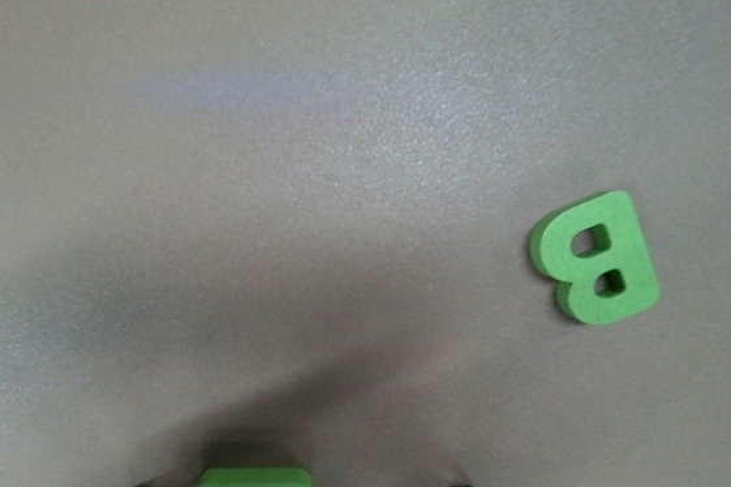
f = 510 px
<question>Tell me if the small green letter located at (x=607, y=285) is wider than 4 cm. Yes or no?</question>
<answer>No</answer>
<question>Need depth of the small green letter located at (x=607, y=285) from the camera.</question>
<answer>~13.0 cm</answer>
